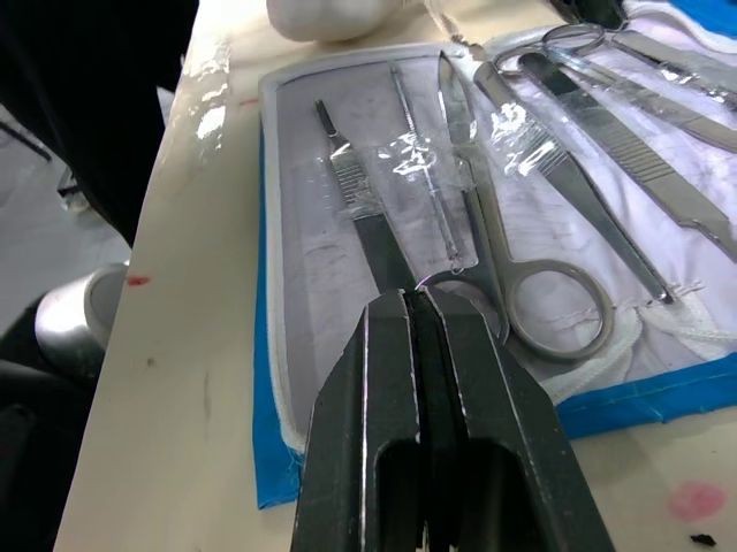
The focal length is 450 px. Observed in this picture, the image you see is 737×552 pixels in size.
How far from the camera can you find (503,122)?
131 millimetres

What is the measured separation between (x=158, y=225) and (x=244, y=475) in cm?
9.2

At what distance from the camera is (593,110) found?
129 mm

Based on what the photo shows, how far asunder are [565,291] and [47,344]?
10.93 inches

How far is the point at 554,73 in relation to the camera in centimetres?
14.4

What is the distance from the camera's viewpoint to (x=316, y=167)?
13.7cm

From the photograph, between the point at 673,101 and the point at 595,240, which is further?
the point at 673,101

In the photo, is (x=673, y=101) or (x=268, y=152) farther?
(x=268, y=152)

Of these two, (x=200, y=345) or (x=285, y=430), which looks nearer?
(x=285, y=430)

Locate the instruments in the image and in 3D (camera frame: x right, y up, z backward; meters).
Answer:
(576, 191), at (0.052, 0.020, -0.112)

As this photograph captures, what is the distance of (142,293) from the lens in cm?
12.9

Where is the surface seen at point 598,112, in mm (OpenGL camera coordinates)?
(66, 46, -128)

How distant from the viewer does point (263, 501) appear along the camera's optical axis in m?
0.086

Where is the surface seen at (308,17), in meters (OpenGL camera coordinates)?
(-0.029, 0.125, -0.221)

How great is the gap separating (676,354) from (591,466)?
0.028 meters

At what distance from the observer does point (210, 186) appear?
15.5 cm

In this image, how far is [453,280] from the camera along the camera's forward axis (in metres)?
0.100

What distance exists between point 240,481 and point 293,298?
40 mm
